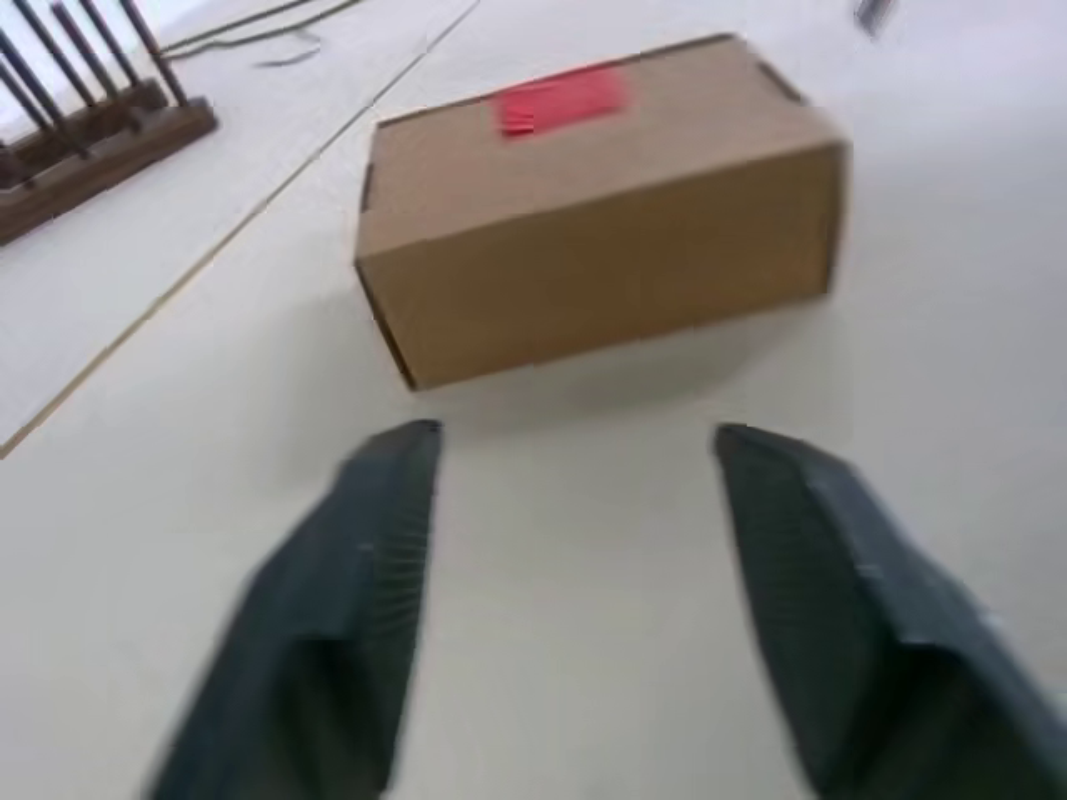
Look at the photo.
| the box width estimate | 13 cm. |
